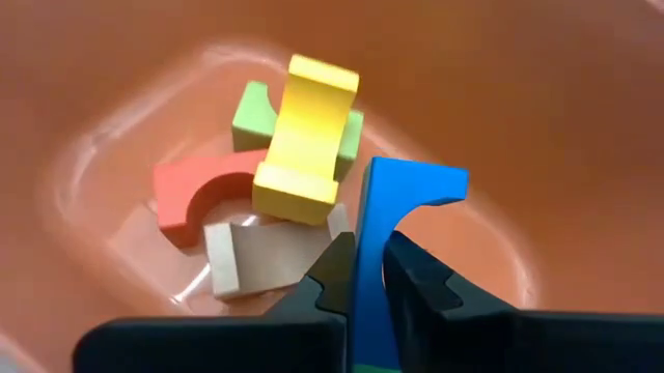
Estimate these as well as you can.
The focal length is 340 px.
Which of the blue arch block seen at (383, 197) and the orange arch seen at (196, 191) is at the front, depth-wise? The blue arch block
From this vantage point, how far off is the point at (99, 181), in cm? 15.6 centimeters
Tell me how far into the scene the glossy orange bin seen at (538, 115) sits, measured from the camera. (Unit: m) 0.145 meters
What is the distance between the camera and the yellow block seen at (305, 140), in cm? 13.7 centimeters
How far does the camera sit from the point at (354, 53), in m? 0.178 meters
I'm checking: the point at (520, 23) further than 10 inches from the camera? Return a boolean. False
